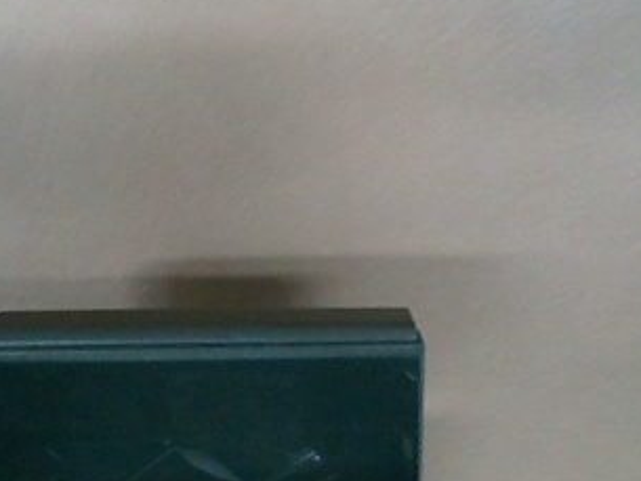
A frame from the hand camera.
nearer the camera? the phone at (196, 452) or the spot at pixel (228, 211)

The phone at (196, 452)

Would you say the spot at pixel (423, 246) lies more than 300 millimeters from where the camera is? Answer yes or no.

No

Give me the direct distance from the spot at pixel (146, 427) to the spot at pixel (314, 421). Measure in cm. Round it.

3 centimeters

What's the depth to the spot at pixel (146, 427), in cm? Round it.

13 centimeters

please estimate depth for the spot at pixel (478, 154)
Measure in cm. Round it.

16 centimeters

